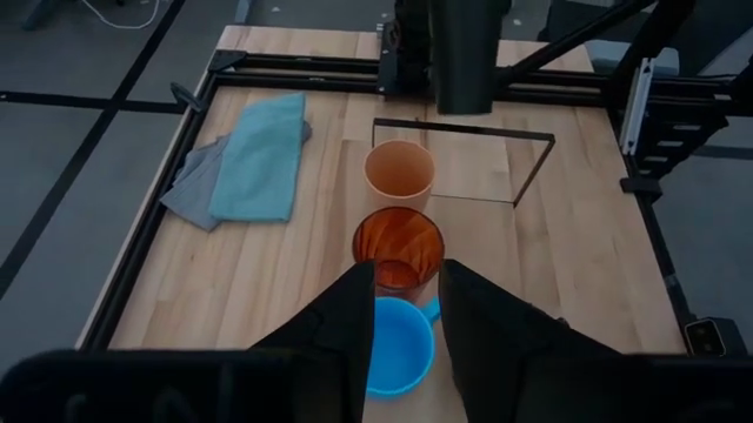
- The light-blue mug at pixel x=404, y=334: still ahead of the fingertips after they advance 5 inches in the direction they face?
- Yes
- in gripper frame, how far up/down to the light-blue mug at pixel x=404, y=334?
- 7.9 inches down
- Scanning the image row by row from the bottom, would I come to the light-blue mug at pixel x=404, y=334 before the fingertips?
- Yes
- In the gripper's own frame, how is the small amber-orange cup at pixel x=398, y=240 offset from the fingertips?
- 0.4 inches to the right / 4.5 inches down / 11.4 inches forward
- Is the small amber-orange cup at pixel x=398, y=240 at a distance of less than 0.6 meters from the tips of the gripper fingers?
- Yes
